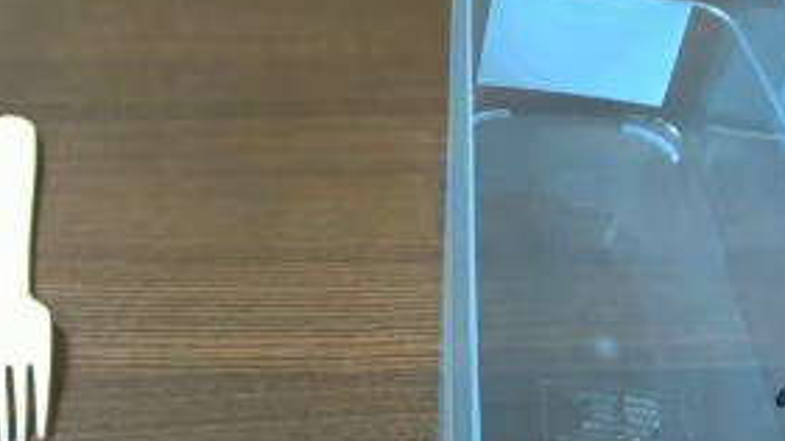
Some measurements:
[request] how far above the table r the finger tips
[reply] 16.5 centimetres
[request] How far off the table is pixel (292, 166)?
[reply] 0.0 centimetres
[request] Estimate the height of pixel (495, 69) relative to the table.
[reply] 2.2 centimetres
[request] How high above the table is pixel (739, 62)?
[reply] 4.5 centimetres
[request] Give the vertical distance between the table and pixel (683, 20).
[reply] 5.5 centimetres
